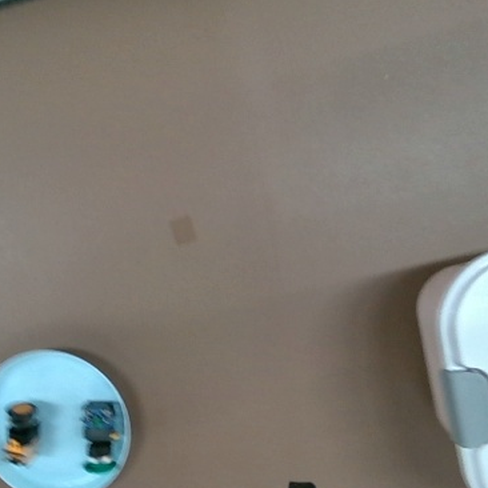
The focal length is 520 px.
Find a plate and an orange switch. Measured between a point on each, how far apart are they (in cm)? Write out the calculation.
Plate: at (55, 374), depth ~ 60.9 cm
Orange switch: at (20, 430), depth ~ 58.6 cm
Difference in the image plane ~ 7.0 cm
Depth difference = 60.9 - 58.6 = 2.3 cm
Total distance = sqrt(difference in the image plane**2 + depth difference**2) = sqrt(7.0**2 + 2.3**2) = 7.4 cm
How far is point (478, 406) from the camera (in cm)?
40.6
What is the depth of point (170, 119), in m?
0.563
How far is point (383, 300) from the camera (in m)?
0.558
